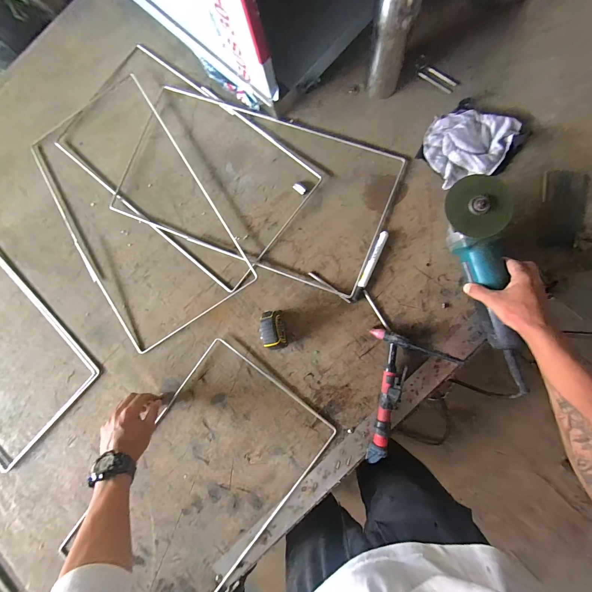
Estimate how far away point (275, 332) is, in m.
0.534
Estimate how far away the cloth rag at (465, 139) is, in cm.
56.1
